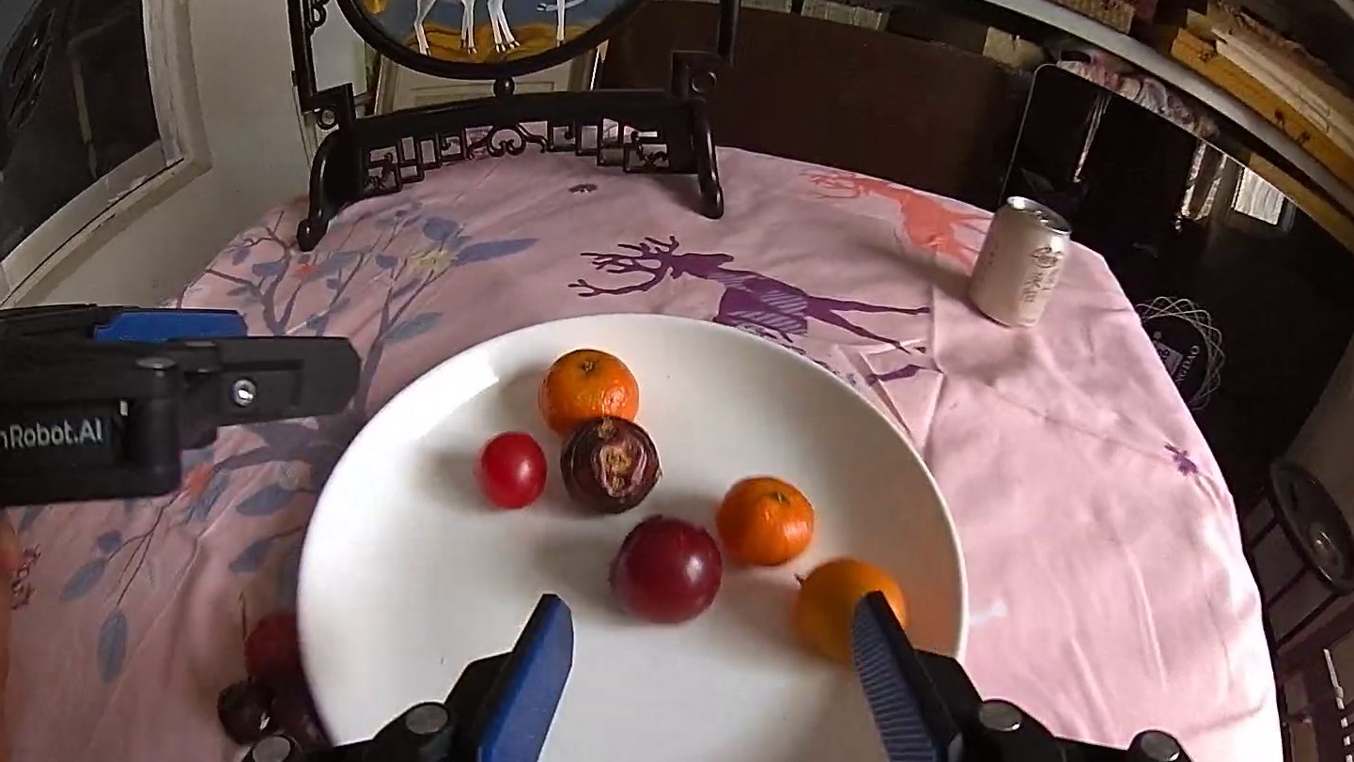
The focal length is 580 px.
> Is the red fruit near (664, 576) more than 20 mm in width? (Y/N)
Y
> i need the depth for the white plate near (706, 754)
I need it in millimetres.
From the viewpoint of this photo, the white plate near (706, 754) is 177 mm away.
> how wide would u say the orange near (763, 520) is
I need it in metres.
From the image, the width of the orange near (763, 520) is estimated at 0.037 m.
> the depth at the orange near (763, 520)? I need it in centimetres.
In this image, the depth of the orange near (763, 520) is roughly 21.0 cm.
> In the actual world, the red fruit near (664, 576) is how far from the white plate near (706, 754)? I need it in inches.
Measured in 3D, the distance from the red fruit near (664, 576) to the white plate near (706, 754) is 2.5 in.
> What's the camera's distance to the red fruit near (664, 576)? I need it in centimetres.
From where the picture was taken, the red fruit near (664, 576) is about 18.9 cm away.
